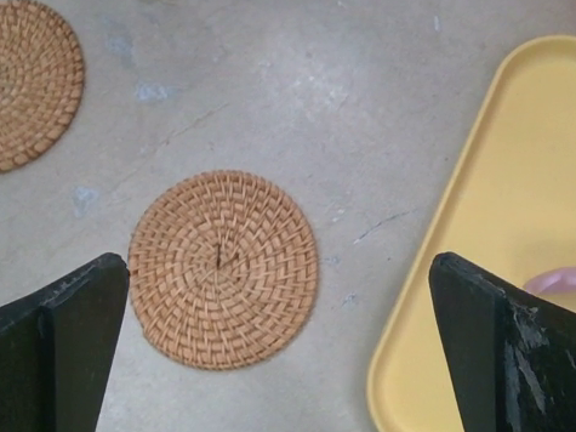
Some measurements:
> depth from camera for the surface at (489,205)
Approximately 10.3 inches.
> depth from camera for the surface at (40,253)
Approximately 11.0 inches.
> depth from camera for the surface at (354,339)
Approximately 10.1 inches.
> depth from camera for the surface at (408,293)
Approximately 10.0 inches.
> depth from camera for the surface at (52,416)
Approximately 3.8 inches.
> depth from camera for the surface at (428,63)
Approximately 11.1 inches.
